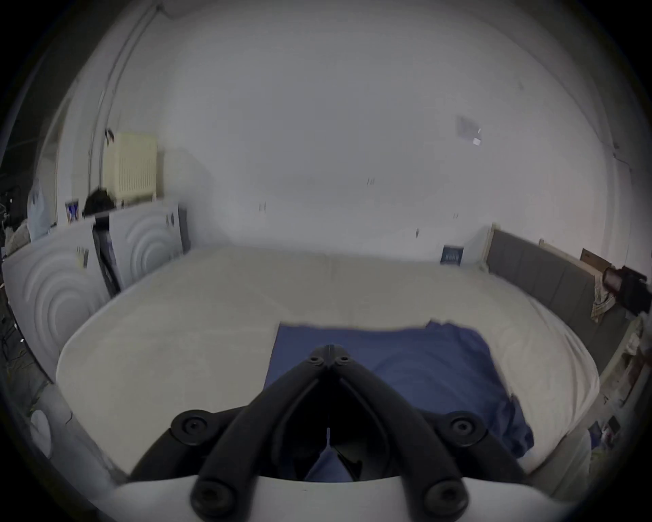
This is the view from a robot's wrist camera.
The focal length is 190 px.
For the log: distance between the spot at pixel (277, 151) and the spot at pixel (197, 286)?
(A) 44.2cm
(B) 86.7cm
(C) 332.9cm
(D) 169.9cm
(B)
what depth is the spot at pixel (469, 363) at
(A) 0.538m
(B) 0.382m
(B)
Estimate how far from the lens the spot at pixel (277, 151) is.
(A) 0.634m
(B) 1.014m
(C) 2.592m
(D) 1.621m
(B)
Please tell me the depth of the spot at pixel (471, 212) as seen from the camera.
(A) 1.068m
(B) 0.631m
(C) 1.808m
(A)
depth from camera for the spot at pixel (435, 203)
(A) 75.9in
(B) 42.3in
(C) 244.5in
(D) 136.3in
(B)
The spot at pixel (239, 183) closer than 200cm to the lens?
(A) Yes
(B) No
(A)
